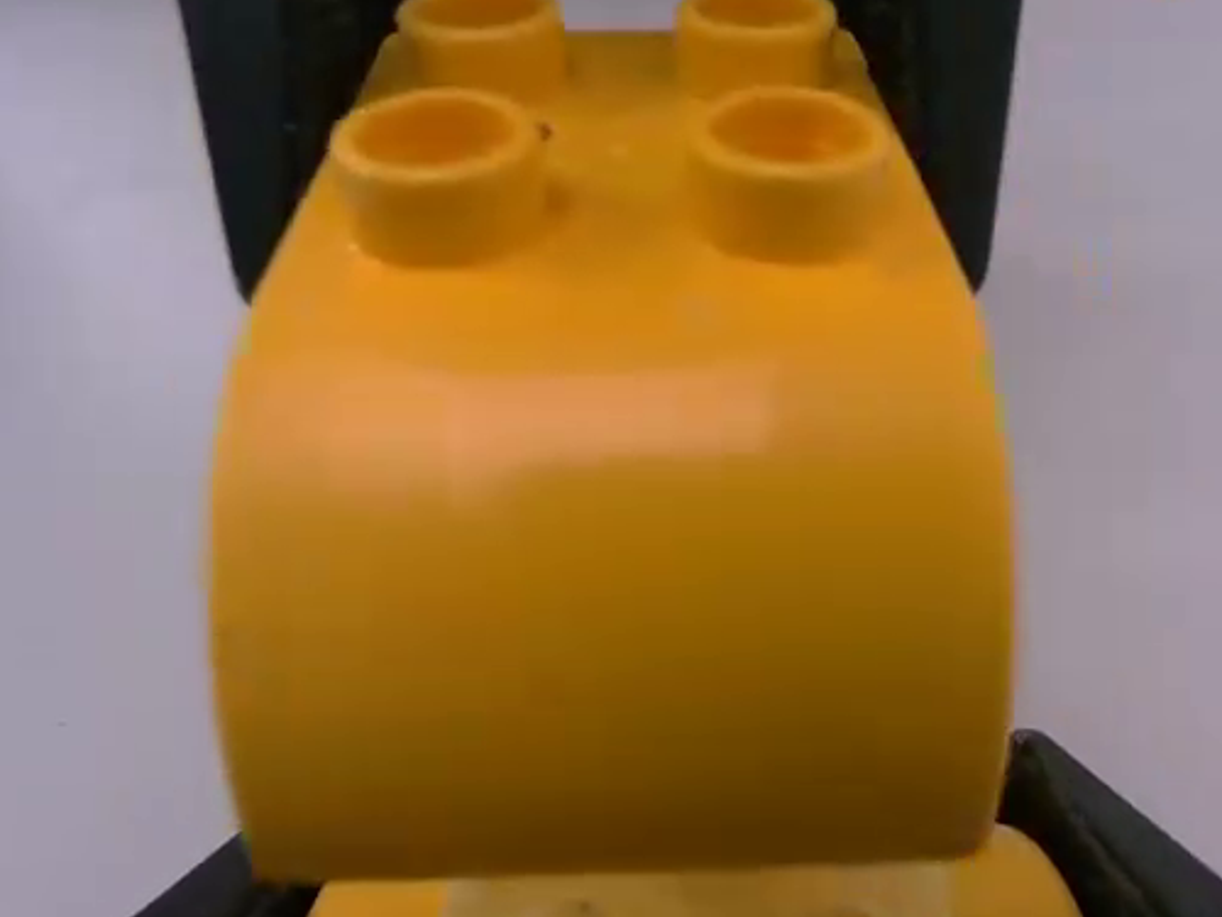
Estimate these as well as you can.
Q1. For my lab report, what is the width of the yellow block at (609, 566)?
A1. Best guess: 3.3 centimeters.

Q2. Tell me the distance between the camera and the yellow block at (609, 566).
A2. 4.2 centimeters, roughly.

